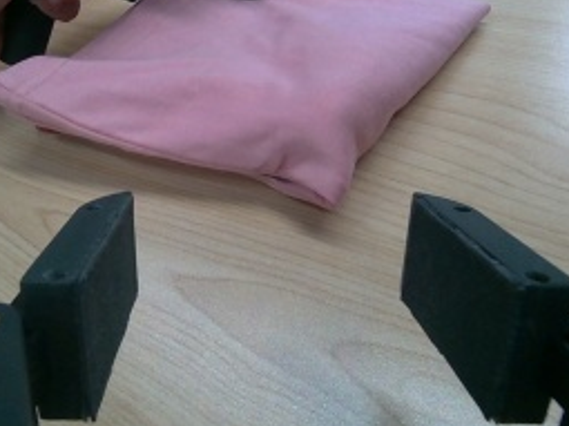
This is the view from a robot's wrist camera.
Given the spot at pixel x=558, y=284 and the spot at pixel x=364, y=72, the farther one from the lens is the spot at pixel x=364, y=72.
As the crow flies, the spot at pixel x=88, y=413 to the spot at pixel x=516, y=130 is 186 mm.
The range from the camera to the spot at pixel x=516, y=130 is 199 mm.
